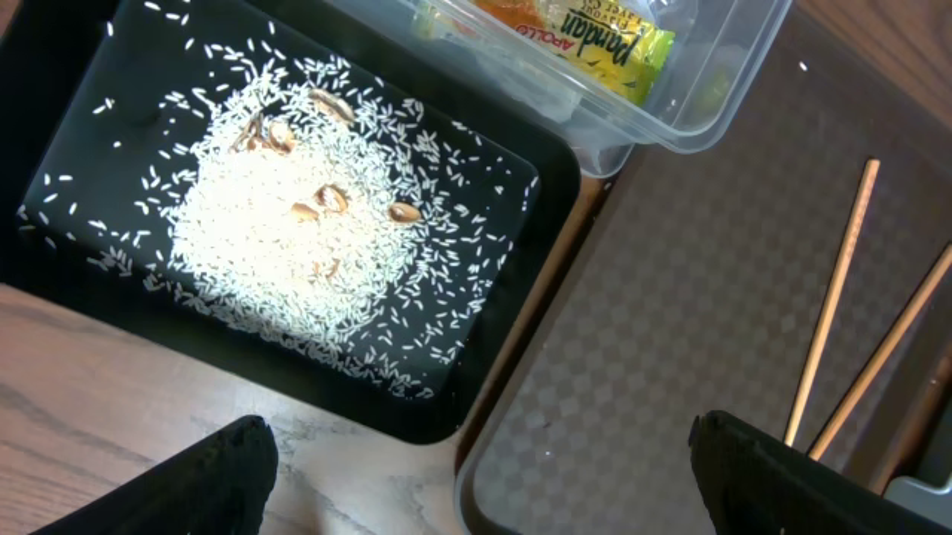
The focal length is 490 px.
[INFO] the black tray near (57, 31) up/down from approach axis (gripper frame): up 7.3 centimetres
[INFO] forward reach from the fingertips to the black tray near (57, 31): 18.8 centimetres
[INFO] the black tray near (57, 31) left-right relation to gripper: left
